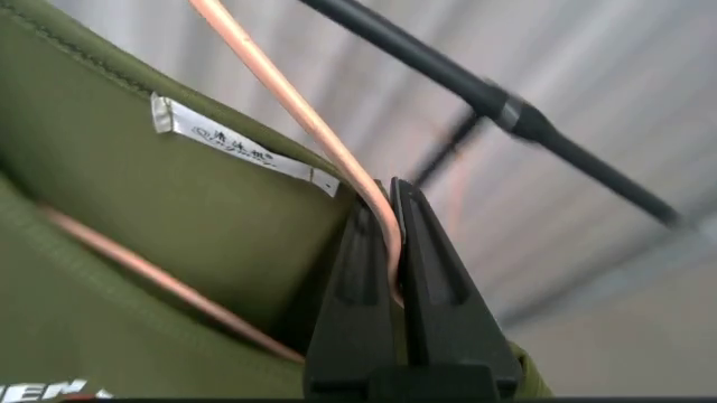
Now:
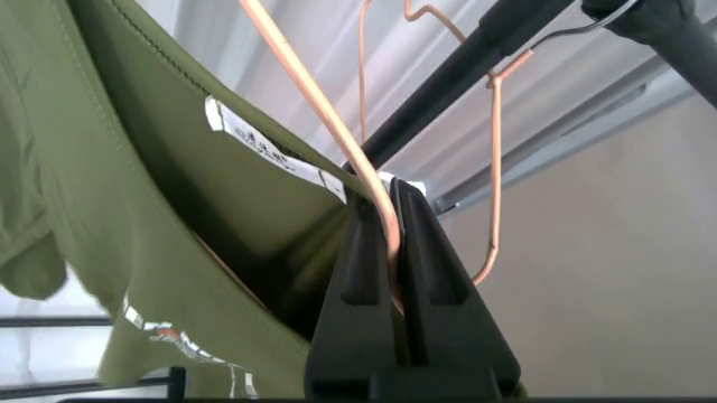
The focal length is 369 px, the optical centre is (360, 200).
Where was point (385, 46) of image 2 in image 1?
[451, 176]
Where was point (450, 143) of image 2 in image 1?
[510, 270]
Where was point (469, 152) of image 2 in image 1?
[529, 282]
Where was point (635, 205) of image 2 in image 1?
[701, 351]
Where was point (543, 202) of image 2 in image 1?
[601, 336]
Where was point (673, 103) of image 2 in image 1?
out of view
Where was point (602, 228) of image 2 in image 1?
[665, 372]
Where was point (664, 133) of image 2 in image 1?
out of view
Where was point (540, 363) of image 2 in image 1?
out of view
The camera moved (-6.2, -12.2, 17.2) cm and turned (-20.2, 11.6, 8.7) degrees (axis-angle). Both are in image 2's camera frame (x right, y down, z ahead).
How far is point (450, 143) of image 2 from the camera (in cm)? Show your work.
Match in image 1: (510, 270)
Lens distortion: small
Corrected for the turn = (510, 270) rotated by (20.2, -11.6, -8.7) degrees = (427, 121)
Disparity in x = 427 - 450 = -23 px
Pixels from centre = 427 - 360 = 67 px
Depth = (focal length * move right - pixels from centre * move ahead) / disparity = (369 * (-6.2) - 67 * 17.2) / (-23) = (-2287.8 - 1152.4) / (-23) = -3440.2 / (-23) = 149.6 cm
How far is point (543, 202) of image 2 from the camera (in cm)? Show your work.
Match in image 1: (601, 336)
Lens distortion: small
Corrected for the turn = (601, 336) rotated by (20.2, -11.6, -8.7) degrees = (503, 167)
Disparity in x = 503 - 543 = -40 px
Pixels from centre = 503 - 360 = 143 px
Depth = (focal length * move right - pixels from centre * move ahead) / disparity = (369 * (-6.2) - 143 * 17.2) / (-40) = (-2287.8 - 2459.6) / (-40) = -4747.4 / (-40) = 118.7 cm
